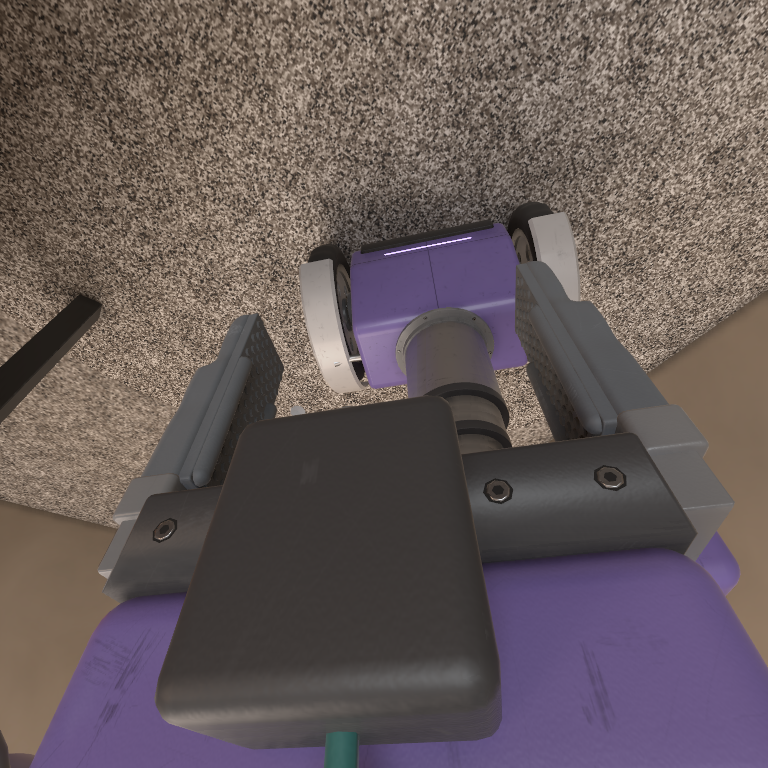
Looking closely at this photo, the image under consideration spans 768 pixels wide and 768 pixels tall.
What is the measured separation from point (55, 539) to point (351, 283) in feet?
6.476

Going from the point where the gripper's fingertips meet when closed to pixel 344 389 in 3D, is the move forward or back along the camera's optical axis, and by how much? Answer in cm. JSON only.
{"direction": "forward", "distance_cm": 78.7}

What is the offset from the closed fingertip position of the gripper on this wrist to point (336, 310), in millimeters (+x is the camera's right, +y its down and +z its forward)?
(-97, -123, 653)

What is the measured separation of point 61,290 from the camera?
113.0cm

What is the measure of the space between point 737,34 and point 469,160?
53.2 centimetres

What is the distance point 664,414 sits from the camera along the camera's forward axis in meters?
0.082

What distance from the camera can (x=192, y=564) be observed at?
6.9 cm

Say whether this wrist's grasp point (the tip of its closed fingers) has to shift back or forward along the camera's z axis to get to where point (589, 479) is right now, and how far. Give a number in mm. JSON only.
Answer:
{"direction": "back", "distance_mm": 91}

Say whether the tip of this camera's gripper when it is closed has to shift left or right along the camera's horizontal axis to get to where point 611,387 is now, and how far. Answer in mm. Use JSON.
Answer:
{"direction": "right", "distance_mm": 49}

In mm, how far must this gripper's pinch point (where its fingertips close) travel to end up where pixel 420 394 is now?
502

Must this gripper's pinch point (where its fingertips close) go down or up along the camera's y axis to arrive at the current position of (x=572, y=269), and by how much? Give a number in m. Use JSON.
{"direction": "up", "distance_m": 0.188}

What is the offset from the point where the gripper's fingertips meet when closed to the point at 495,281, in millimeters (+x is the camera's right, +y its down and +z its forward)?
(212, -172, 619)

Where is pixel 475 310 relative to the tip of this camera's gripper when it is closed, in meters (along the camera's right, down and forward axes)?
(0.170, -0.114, 0.605)

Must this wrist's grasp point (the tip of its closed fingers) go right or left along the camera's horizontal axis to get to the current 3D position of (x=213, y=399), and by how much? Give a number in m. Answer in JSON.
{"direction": "left", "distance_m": 0.052}

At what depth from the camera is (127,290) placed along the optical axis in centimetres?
113.2

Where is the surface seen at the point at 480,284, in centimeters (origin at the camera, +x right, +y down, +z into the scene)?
(18.6, -19.2, 77.9)

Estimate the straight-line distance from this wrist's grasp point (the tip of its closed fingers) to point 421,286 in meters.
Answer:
0.673

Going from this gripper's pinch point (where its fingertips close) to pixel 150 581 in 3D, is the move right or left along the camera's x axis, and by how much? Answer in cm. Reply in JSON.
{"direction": "left", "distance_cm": 4.1}

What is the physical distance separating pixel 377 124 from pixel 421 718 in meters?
1.023

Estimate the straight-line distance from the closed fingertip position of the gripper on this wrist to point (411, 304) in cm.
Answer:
64.6
